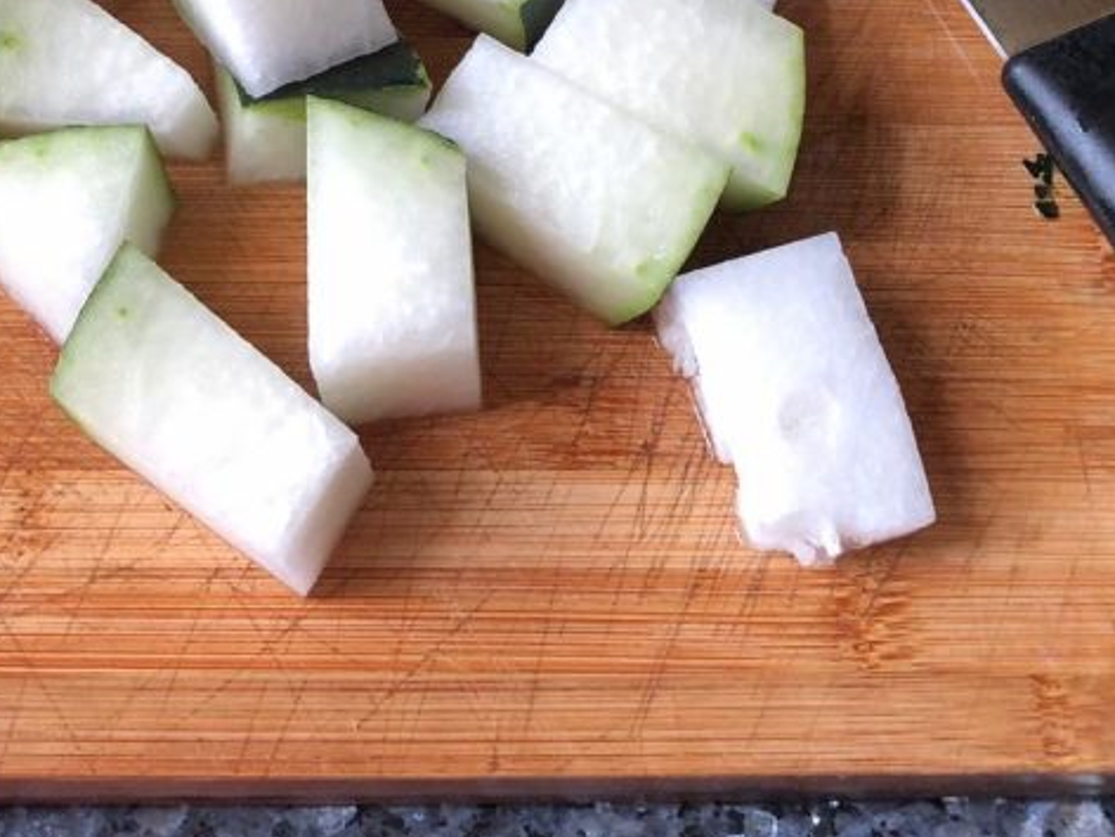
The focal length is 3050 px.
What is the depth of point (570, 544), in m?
0.537
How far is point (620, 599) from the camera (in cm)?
53.2
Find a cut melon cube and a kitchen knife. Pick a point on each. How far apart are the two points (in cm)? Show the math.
Cut melon cube: pixel (211, 422), depth: about 52.8 cm
Kitchen knife: pixel (1061, 24), depth: about 59.0 cm
Difference across the image: about 17.4 cm
Depth difference = 59.0 - 52.8 = 6.2 cm
Straight-line distance = sqrt(difference across the image^2 + depth difference^2) = sqrt(17.4^2 + 6.2^2) = 18.5 cm
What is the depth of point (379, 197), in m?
0.548
